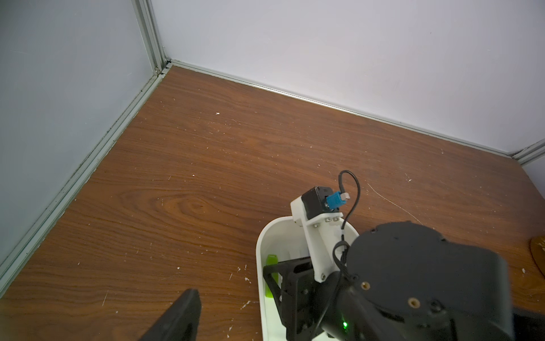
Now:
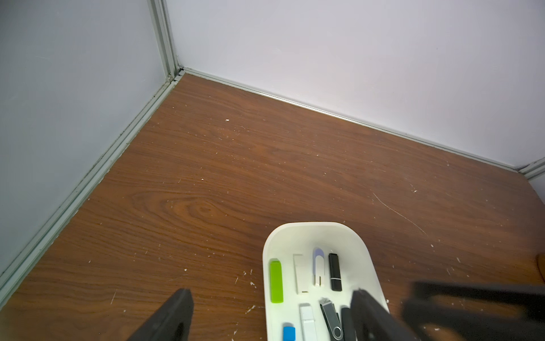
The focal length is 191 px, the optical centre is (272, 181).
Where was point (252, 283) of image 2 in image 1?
[247, 278]
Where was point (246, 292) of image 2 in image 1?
[241, 288]
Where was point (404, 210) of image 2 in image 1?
[399, 200]
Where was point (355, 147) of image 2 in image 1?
[349, 137]
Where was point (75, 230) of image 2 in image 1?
[62, 232]
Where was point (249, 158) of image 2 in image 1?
[241, 152]
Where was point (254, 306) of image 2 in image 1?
[249, 301]
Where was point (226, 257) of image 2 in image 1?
[220, 253]
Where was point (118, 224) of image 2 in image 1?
[107, 224]
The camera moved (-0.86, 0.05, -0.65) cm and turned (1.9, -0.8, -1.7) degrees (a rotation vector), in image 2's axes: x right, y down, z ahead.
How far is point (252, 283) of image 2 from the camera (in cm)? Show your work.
Same point in image 1: (247, 278)
Lens distortion: small, but non-square pixels can throw off triangulation
Depth by eye ~ 29.5 cm
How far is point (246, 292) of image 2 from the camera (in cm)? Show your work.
Same point in image 1: (241, 288)
Lens distortion: small, but non-square pixels can throw off triangulation
Depth by eye ~ 28.9 cm
